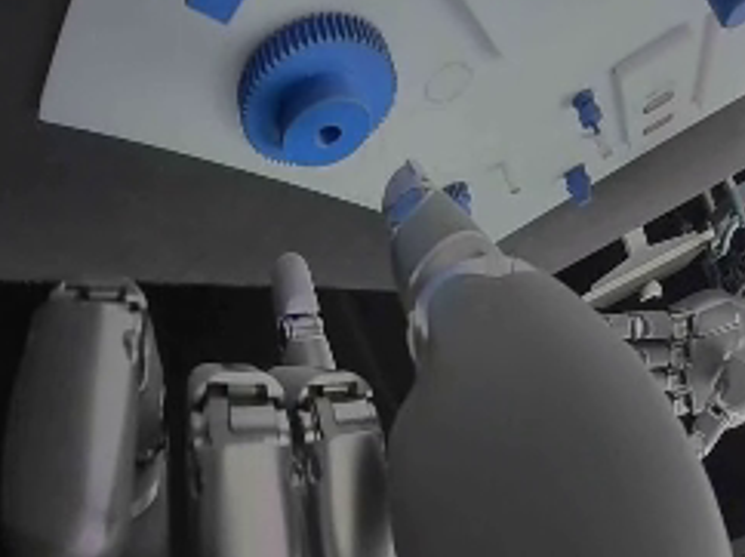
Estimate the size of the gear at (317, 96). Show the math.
Actual span ≈ 4.8 cm
Edge pixels: (317, 13), (317, 167)
Span in the image = 167 - 13 = 154 px
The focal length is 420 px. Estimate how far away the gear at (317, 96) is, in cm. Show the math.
Distance from the camera = focal length * actual span / span in the image = 420 * 4.8 / 154 = 13.1 cm
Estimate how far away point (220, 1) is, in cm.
7.8
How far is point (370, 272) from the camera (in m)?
0.377
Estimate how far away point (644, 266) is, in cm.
148.5
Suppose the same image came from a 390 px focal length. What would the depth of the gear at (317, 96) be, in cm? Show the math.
Distance from the camera = focal length * actual span / span in the image = 390 * 4.8 / 154 = 12.2 cm
